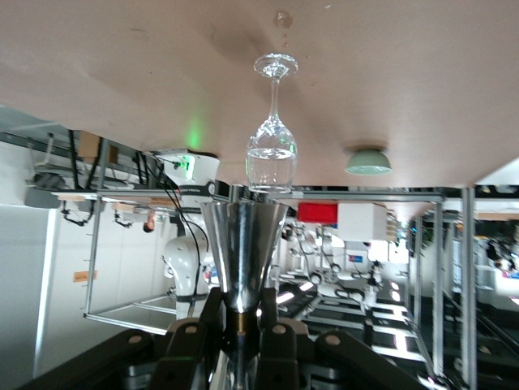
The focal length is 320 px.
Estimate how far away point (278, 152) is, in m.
0.448
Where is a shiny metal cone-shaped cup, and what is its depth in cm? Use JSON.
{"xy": [244, 231], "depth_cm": 12.8}
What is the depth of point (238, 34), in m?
0.414
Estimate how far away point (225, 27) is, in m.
0.400
